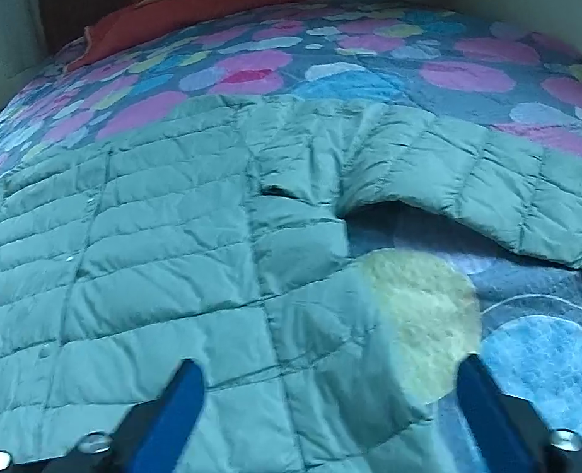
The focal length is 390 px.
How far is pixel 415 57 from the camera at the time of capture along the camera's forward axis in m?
0.54

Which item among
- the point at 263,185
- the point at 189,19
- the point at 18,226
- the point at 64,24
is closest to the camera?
the point at 263,185

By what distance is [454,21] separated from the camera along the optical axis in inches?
26.92

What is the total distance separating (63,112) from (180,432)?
2.817 feet

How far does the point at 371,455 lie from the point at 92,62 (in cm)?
151.8

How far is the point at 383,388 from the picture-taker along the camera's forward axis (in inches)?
6.39

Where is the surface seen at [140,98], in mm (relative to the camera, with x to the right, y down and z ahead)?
(-270, -245, 618)

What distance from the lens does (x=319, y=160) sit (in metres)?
0.32

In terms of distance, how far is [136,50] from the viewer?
42.34 inches

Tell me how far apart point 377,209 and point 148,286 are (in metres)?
0.17

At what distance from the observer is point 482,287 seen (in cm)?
21.5

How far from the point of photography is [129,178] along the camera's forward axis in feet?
1.23

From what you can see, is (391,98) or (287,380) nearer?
(287,380)

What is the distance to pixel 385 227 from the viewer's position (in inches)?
10.59

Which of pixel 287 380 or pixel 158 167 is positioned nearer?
pixel 287 380

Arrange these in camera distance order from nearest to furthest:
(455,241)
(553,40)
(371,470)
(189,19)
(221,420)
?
(371,470) < (221,420) < (455,241) < (553,40) < (189,19)

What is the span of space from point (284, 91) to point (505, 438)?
19.62 inches

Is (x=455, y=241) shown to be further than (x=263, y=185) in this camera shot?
No

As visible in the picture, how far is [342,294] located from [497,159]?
7.39 inches

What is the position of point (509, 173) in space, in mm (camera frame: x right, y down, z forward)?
(170, -53, 268)

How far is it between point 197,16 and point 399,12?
73.9 centimetres

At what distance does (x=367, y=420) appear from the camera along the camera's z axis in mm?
160

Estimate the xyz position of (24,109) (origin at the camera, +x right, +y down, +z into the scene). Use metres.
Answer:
(-0.823, -0.398, 0.930)
